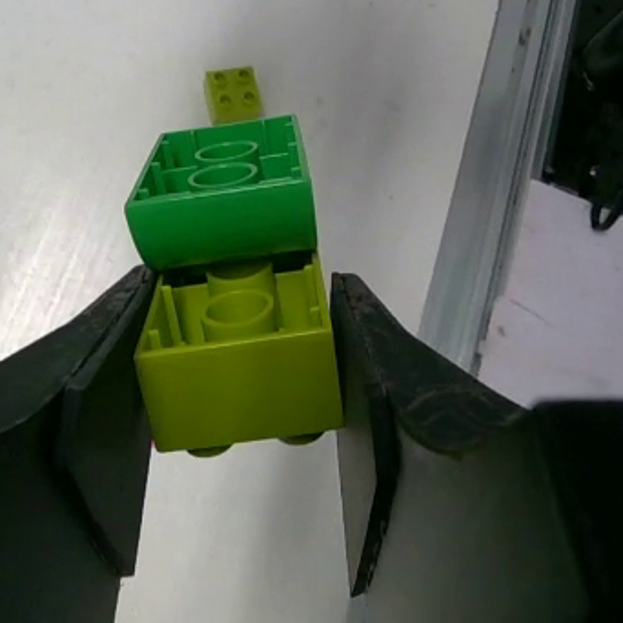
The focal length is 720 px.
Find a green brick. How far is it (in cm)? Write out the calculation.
Location: (221, 197)
Edges: (127, 208), (310, 181)
Span in the image = sqrt((310 - 127)^2 + (208 - 181)^2) = 185 px
True span ≈ 3.2 cm
Depth = focal length * true span / span in the image = 720 * 3.2 / 185 = 12.5 cm
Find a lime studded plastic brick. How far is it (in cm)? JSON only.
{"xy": [239, 374], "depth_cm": 11.5}
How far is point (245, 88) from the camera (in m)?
0.47
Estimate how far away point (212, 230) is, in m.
0.13
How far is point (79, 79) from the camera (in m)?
0.47
